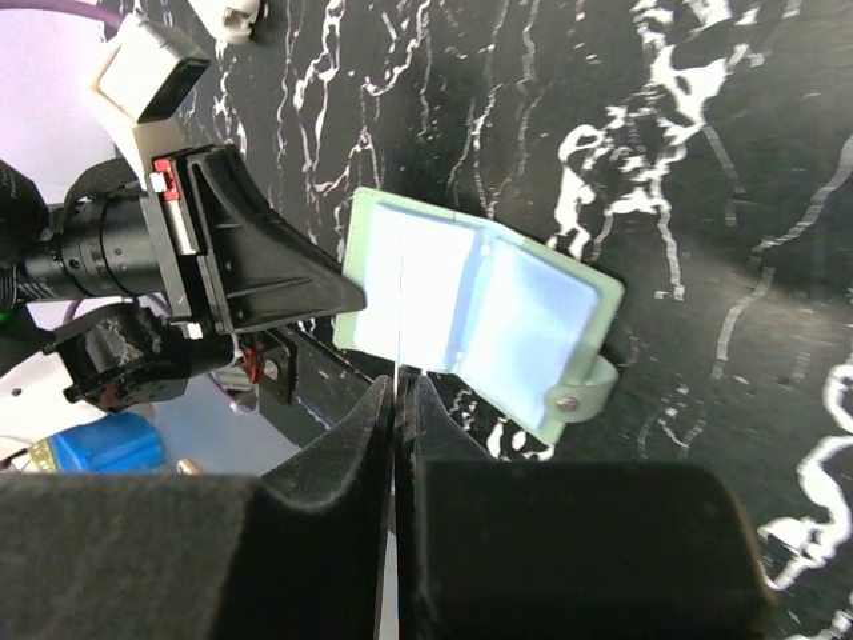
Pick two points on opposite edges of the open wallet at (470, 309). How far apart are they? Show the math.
True span ≈ 16.6 cm
Edges: (345, 252), (616, 377)
Span in pixels = √((616 − 345)² + (377 − 252)²) = 298 px
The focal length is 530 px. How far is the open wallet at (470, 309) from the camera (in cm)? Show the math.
Distance from the camera = focal length × true span / span in pixels = 530 × 16.6 / 298 = 29.5 cm
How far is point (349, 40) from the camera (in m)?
0.320
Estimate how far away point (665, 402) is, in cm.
25.0
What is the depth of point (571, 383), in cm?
26.1
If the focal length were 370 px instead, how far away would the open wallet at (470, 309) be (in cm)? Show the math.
Distance from the camera = focal length × true span / span in pixels = 370 × 16.6 / 298 = 20.6 cm
